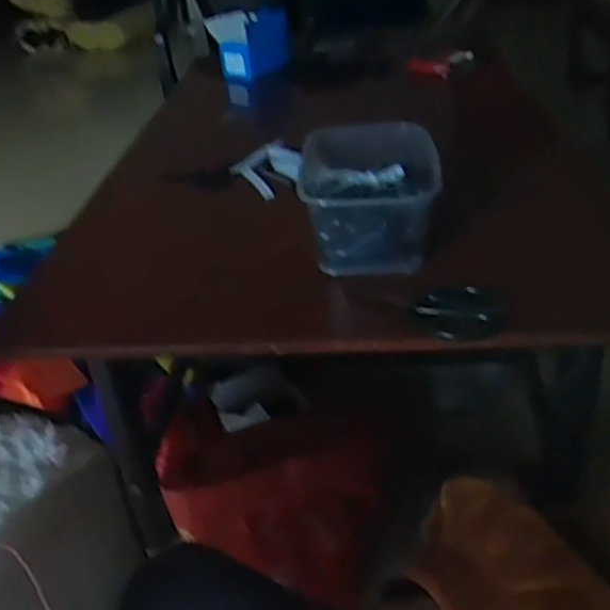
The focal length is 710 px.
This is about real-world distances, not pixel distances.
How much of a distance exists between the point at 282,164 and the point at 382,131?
22.7 centimetres

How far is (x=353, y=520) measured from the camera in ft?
3.010

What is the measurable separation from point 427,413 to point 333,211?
56.7cm

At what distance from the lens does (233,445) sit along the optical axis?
2.966 feet

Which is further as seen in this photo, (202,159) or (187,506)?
(202,159)

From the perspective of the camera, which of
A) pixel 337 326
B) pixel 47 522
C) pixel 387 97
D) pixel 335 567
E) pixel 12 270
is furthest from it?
pixel 387 97

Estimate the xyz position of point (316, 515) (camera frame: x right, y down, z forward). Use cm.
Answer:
(1.4, 26.5, 90.7)

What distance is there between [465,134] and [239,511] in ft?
3.092

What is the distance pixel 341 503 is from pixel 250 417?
0.242 m

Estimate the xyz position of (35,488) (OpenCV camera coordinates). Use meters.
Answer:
(-0.155, 0.106, 0.403)

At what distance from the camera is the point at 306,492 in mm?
917

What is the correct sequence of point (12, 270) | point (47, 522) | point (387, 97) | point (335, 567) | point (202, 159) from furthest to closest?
point (387, 97)
point (12, 270)
point (202, 159)
point (335, 567)
point (47, 522)

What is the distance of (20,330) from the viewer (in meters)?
0.915

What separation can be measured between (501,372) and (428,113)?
62.9cm

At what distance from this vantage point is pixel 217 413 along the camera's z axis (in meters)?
1.159

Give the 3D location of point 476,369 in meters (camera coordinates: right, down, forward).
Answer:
(0.265, 0.100, 1.120)

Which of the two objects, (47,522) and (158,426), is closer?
(47,522)

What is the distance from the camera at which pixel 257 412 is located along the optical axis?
3.638ft

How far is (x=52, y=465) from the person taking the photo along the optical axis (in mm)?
422

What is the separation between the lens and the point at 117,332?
0.952 metres

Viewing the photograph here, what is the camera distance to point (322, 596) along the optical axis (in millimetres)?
868

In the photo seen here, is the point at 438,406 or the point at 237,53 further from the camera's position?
the point at 237,53

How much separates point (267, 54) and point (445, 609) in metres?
1.413
